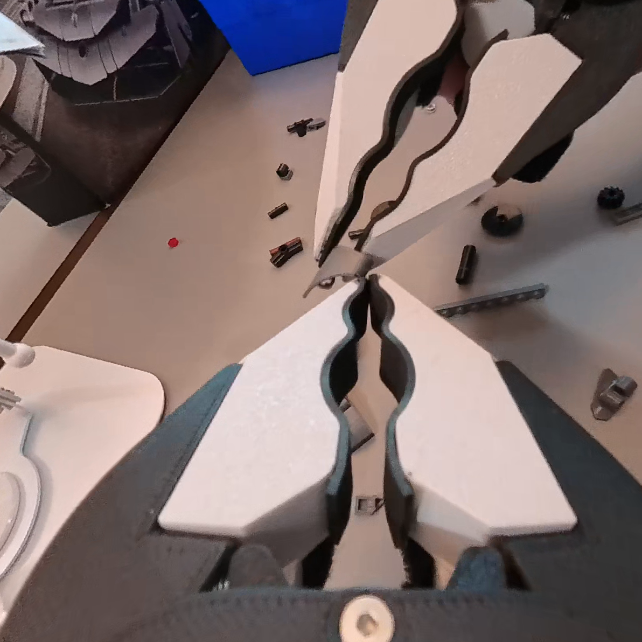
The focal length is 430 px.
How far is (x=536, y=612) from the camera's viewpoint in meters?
0.047

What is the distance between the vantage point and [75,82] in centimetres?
39.6

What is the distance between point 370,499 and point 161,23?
480mm

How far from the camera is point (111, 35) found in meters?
0.413

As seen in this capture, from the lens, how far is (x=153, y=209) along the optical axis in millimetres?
408

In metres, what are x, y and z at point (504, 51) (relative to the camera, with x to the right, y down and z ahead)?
(0.057, -0.082, 0.127)

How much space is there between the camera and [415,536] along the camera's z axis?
0.073 m

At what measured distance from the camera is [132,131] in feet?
1.453

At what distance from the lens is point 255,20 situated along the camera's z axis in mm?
416

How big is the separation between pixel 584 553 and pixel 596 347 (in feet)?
0.562

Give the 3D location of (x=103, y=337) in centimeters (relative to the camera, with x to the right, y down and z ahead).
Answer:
(-15.6, 1.3, 34.2)

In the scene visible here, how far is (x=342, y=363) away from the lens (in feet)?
0.330

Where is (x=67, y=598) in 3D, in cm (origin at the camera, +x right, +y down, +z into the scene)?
(-3.1, 3.6, 5.9)

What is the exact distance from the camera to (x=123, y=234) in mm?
406
